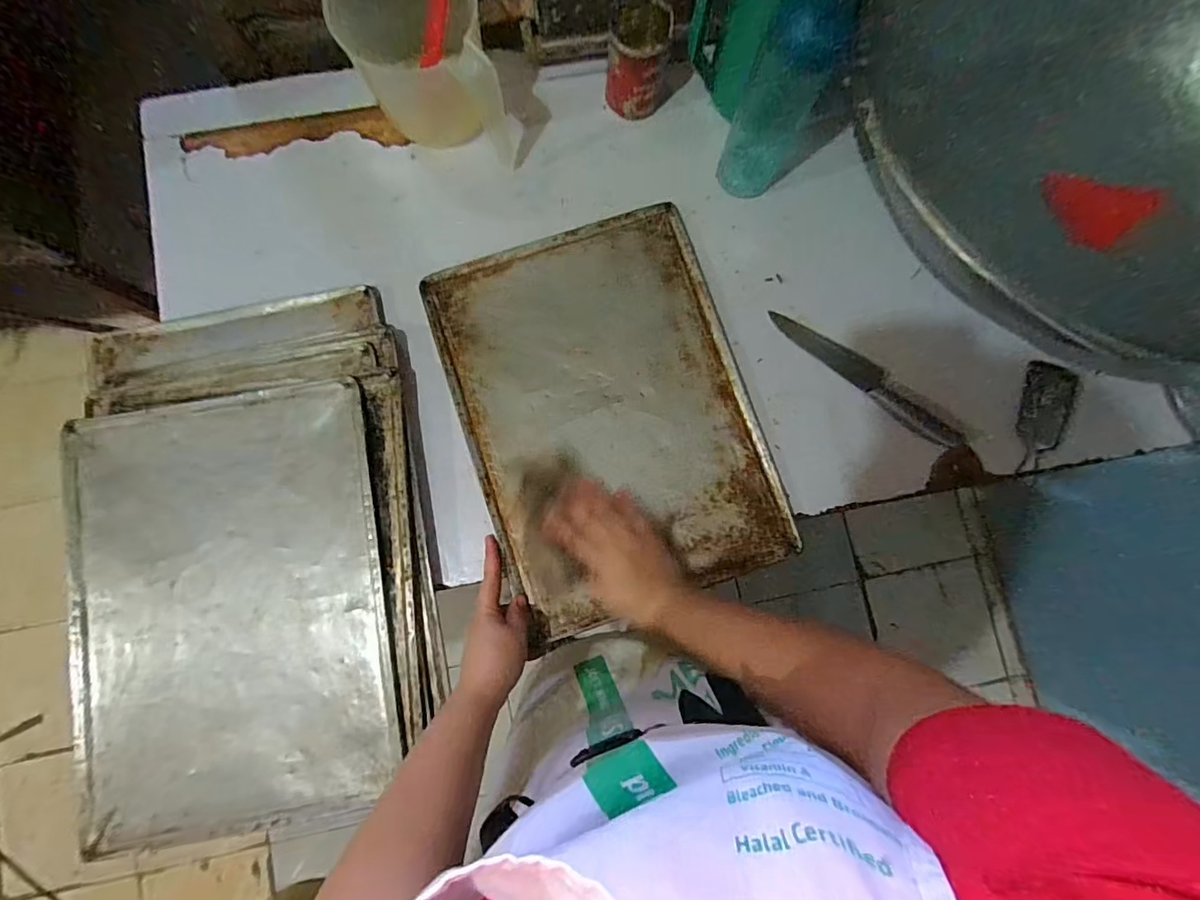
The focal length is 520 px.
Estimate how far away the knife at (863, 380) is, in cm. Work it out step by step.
Opposite edges: (775, 311), (963, 448)
True span parallel to the image plane ≈ 27.9 cm
Apparent span = √((963 − 775)² + (448 − 311)²) = 233 px
Depth = focal length × true span ÷ apparent span = 520 × 27.9 ÷ 233 = 62.3 cm
